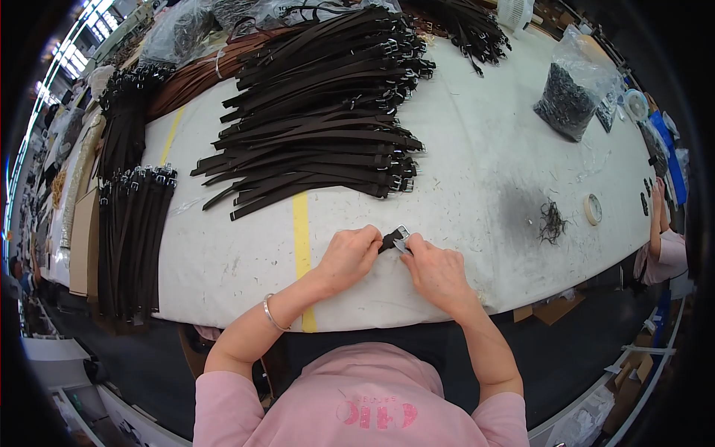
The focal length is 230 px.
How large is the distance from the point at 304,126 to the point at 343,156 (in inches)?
3.46

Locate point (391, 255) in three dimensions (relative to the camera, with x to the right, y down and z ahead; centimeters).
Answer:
(5.7, 4.4, 34.4)

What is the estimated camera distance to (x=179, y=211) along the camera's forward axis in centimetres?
35.5

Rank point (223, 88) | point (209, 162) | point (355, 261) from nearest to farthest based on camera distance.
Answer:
point (355, 261), point (209, 162), point (223, 88)

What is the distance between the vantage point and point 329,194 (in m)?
0.367

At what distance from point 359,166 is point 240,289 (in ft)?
0.906

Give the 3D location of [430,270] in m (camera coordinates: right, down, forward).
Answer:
(0.096, 0.055, 0.274)

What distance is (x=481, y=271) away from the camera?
0.338m

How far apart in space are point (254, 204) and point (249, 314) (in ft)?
0.594

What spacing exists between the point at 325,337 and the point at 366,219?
296 mm

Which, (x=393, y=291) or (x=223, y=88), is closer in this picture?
(x=393, y=291)

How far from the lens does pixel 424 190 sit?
14.45 inches

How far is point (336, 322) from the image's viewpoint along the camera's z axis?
1.055 ft

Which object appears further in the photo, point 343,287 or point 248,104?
point 248,104

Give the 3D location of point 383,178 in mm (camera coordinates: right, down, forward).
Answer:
(45, -75, 347)

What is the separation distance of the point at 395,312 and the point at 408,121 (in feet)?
1.113

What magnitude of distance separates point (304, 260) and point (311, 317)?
0.089 m

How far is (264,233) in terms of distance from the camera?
1.154 feet

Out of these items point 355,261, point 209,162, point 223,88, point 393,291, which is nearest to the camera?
point 355,261

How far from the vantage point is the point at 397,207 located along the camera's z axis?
0.361 m

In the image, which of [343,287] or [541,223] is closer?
[343,287]

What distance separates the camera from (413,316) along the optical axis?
1.061 feet

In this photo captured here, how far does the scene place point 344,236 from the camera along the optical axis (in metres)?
0.285
